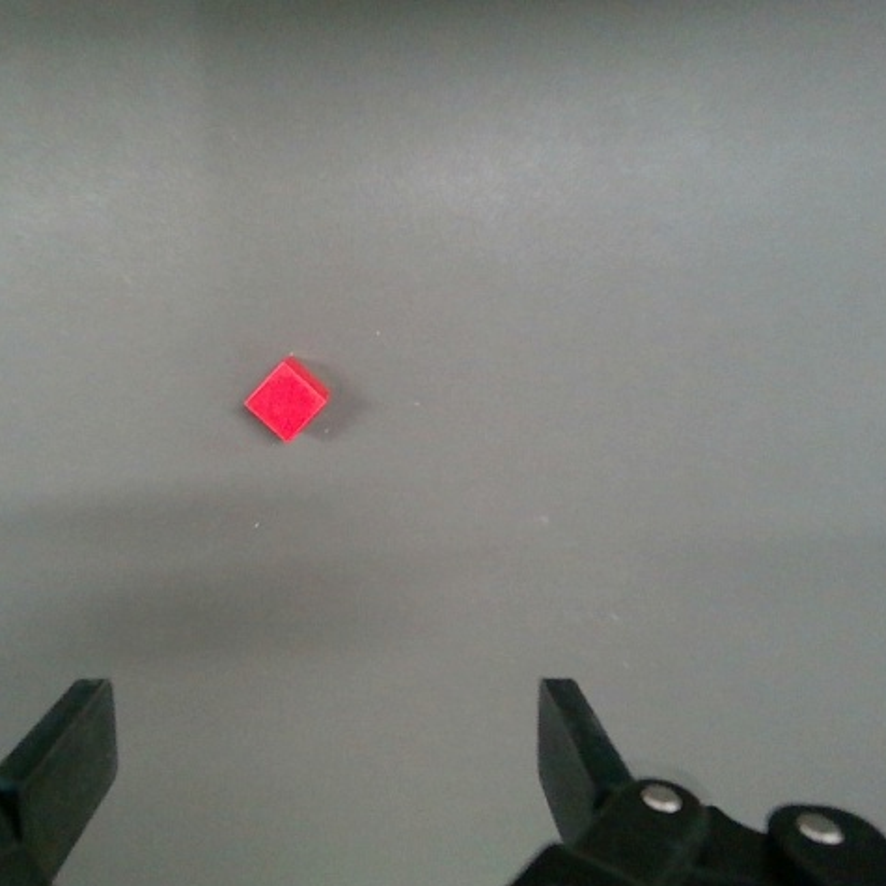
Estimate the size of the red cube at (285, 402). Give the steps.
True size ≈ 4.4 cm
Opposite edges: (263, 427), (313, 373)
Size in pixels = √((313 - 263)² + (427 - 373)²) = 74 px
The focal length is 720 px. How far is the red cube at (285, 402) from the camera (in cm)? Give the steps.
Distance = focal length · true size / size in pixels = 720 · 4.4 / 74 = 42.8 cm
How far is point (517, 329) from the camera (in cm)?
44.7
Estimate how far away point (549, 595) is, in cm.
48.3
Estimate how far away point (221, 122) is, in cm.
42.5
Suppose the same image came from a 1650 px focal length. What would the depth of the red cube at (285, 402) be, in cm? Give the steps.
Distance = focal length · true size / size in pixels = 1650 · 4.4 / 74 = 98.1 cm
